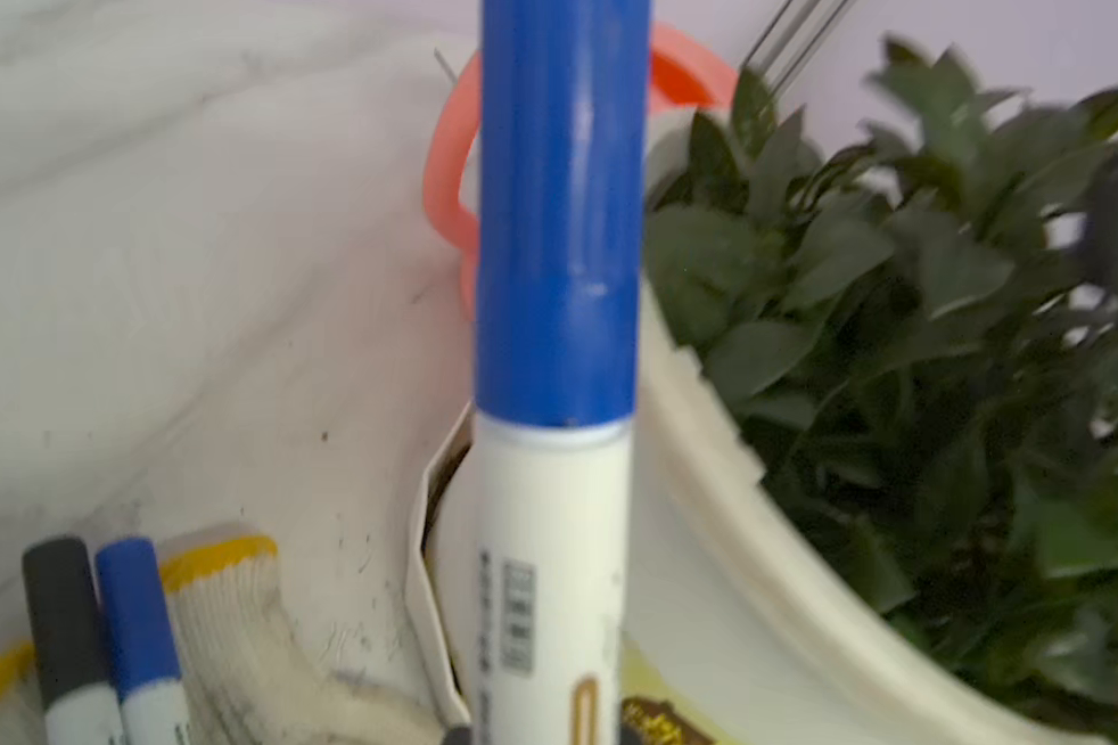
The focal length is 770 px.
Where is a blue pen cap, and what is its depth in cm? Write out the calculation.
Position in the image: (138, 621)
Opposite edges: (118, 541), (149, 683)
Size in the image = √((149 - 118)² + (683 - 541)²) = 145 px
Real size ≈ 3.3 cm
Depth = focal length · real size / size in the image = 770 · 3.3 / 145 = 17.5 cm
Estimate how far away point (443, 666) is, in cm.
21.7
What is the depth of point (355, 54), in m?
0.398
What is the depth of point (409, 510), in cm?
25.8
